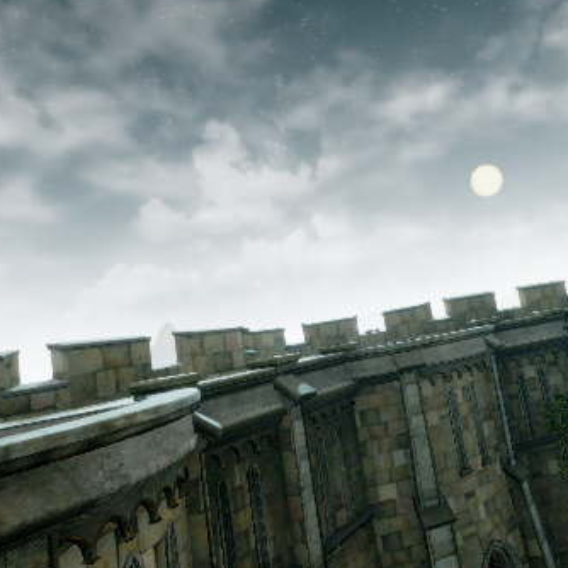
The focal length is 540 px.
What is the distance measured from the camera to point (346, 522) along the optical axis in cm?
1501

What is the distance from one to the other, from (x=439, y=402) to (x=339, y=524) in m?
4.58

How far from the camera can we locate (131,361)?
15035mm

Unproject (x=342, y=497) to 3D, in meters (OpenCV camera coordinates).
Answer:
(1.74, 5.78, 15.10)

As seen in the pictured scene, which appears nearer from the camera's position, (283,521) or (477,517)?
(283,521)

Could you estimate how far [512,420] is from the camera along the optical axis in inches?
761

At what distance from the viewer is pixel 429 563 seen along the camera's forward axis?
15500mm

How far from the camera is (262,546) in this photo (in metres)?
12.5

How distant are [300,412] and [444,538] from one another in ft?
19.8

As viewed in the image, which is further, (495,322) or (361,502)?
(495,322)

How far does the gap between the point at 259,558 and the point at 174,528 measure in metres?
4.84

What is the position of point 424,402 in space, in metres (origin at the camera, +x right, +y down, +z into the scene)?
(4.38, 3.61, 16.32)

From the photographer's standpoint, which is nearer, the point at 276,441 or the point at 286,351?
the point at 276,441

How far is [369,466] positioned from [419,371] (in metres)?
3.11

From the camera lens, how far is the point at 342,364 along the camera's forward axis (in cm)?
1615

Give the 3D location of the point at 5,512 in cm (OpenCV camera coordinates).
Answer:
(-234, 199, 545)

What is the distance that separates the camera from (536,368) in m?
19.7

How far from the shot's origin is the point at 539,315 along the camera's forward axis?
64.9 ft

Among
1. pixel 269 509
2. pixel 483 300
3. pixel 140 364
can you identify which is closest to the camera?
pixel 269 509

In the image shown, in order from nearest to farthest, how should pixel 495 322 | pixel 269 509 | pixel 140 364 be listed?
pixel 269 509
pixel 140 364
pixel 495 322

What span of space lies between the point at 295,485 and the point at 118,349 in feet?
18.3

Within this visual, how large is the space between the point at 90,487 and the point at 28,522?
1.04 m

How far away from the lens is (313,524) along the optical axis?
43.3 ft
